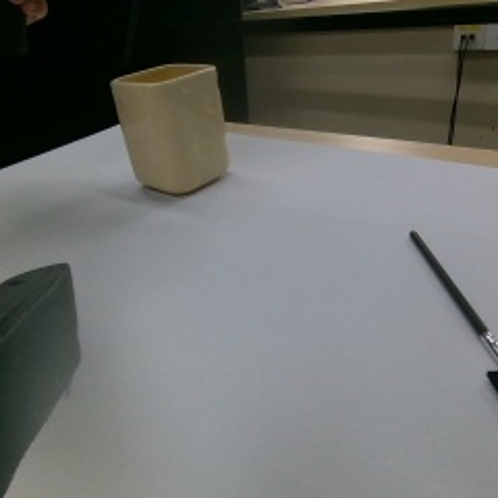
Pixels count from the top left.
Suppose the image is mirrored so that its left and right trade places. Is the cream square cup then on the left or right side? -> right
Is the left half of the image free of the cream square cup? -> no
